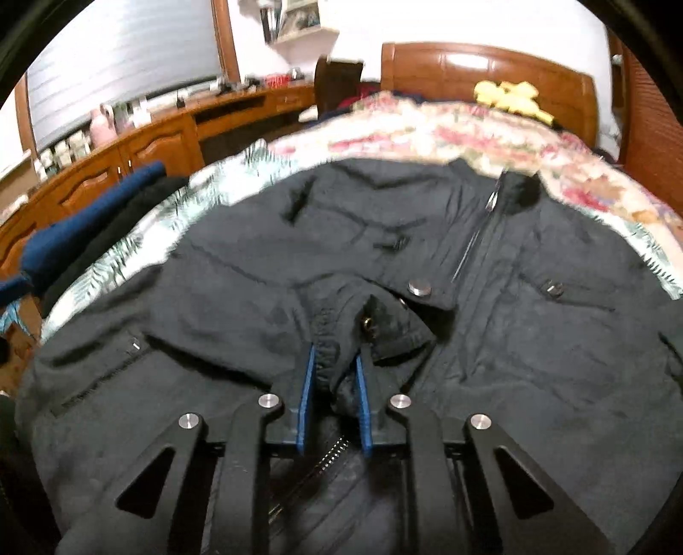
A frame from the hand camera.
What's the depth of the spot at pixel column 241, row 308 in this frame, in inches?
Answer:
6.2
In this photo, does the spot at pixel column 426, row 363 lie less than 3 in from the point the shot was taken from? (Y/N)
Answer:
N.
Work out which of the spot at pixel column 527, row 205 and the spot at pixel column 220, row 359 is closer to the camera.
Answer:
spot at pixel column 220, row 359
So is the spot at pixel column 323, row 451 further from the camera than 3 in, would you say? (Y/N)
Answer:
Y.
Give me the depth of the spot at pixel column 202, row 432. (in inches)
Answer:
2.5
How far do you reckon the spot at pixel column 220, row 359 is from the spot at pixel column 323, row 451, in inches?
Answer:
2.9
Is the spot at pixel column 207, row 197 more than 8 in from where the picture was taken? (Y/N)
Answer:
Y.
